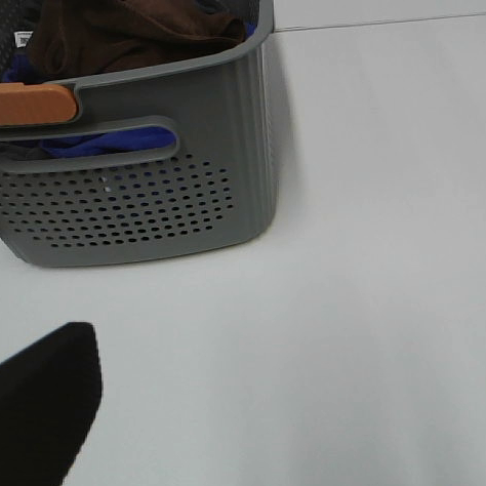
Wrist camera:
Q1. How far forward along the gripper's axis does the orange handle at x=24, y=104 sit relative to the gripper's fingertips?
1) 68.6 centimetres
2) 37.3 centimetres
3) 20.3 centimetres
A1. 3)

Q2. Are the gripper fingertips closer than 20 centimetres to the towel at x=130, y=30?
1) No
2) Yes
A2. 1)

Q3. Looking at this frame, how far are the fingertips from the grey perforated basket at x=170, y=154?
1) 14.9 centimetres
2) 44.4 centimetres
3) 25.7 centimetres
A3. 3)

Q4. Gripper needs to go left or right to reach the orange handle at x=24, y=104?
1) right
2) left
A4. 2)

